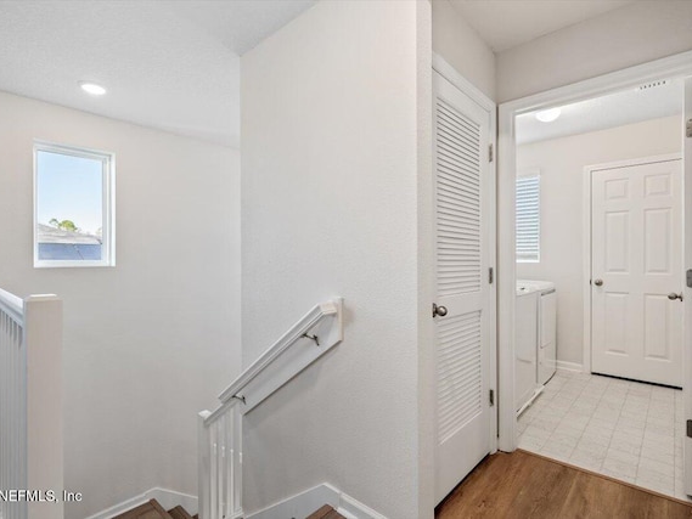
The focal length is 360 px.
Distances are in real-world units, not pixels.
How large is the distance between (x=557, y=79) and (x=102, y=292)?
3.72 m

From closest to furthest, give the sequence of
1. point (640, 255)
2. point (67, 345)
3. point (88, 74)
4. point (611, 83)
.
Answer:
point (611, 83), point (88, 74), point (67, 345), point (640, 255)

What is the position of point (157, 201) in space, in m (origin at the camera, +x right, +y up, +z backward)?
(-1.85, 0.57, -3.45)

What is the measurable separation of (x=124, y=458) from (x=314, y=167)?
10.6 ft

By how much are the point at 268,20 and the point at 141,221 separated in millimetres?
2306

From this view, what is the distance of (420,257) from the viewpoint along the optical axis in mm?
1386

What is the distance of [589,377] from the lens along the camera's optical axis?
3.64 m

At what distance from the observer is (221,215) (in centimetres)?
400

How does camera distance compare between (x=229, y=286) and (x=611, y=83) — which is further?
(x=229, y=286)

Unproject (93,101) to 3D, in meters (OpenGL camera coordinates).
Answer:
(-2.04, 1.27, -2.81)

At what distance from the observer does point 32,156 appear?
2710 millimetres

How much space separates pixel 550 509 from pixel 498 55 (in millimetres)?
2464

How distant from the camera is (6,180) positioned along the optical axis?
2.59 meters

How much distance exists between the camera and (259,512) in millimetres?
2069

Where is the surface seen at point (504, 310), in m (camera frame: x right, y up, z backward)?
(0.93, -0.30, -2.14)

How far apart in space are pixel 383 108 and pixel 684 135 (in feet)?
5.04

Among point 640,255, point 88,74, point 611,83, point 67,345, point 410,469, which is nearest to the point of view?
point 410,469

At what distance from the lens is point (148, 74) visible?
95.5 inches

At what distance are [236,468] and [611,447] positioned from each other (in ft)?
7.67

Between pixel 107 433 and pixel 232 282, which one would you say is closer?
pixel 107 433

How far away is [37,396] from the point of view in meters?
1.00

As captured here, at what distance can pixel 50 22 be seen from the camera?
6.09 ft

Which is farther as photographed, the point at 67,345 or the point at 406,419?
the point at 67,345
